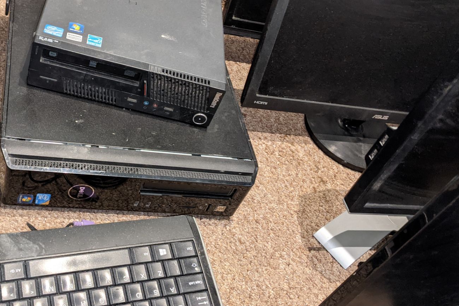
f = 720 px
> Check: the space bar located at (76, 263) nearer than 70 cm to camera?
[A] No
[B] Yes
[A] No
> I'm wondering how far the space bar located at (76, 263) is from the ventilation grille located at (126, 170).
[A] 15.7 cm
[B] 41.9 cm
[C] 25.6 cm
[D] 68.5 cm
[A] 15.7 cm
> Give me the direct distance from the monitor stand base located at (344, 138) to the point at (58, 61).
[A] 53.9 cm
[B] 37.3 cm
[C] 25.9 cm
[A] 53.9 cm
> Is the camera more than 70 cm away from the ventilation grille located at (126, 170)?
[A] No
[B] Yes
[B] Yes
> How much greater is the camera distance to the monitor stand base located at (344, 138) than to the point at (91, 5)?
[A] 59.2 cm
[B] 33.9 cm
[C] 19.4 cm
[C] 19.4 cm
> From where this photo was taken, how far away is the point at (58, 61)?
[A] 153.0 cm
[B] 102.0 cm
[B] 102.0 cm
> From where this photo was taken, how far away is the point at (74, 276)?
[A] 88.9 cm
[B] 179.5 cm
[A] 88.9 cm
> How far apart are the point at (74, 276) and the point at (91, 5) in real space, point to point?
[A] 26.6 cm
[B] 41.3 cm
[B] 41.3 cm
